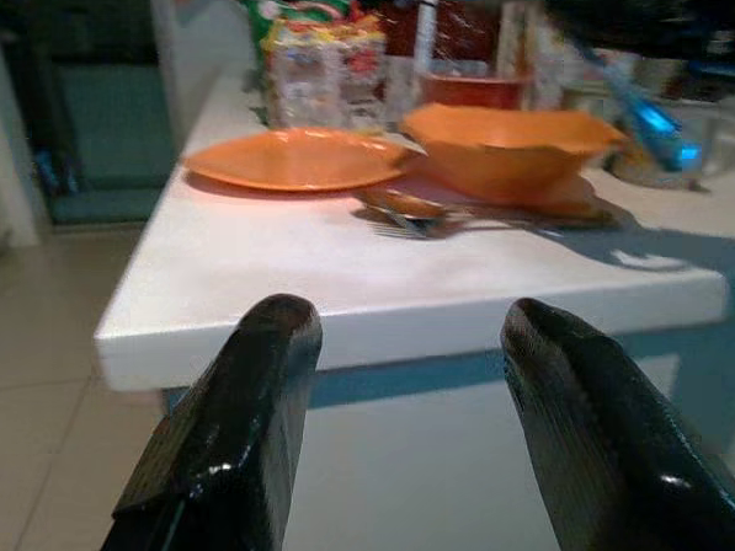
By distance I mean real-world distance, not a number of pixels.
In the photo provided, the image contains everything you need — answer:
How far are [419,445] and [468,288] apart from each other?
0.123m

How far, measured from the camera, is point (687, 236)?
0.358m

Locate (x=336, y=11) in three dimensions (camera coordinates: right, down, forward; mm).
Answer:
(-40, -340, 647)

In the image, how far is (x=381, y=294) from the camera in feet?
0.900

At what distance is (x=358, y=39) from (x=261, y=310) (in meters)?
0.579

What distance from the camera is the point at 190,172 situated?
1.548ft

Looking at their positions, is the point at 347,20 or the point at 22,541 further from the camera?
the point at 22,541

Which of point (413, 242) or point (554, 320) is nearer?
point (554, 320)

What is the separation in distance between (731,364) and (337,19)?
56.7 centimetres

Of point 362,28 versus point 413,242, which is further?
point 362,28

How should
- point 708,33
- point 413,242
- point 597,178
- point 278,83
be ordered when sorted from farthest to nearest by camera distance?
point 278,83 → point 597,178 → point 413,242 → point 708,33

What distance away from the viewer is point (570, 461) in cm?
7.2

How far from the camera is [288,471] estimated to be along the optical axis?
8.1cm

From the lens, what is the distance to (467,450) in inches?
13.76

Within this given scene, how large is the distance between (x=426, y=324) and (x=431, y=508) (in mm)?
182

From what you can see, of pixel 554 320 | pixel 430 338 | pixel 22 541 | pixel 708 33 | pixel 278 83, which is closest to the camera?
pixel 554 320

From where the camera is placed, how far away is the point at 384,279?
28.9 centimetres

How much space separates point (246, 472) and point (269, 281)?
231 millimetres

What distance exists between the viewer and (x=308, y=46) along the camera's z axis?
1.889 feet

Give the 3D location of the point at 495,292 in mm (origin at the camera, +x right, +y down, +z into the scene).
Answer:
(71, 9, 280)

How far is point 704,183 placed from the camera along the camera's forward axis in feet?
1.596

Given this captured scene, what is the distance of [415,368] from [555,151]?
177mm

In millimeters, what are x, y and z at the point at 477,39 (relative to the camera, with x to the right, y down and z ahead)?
(133, -286, 609)
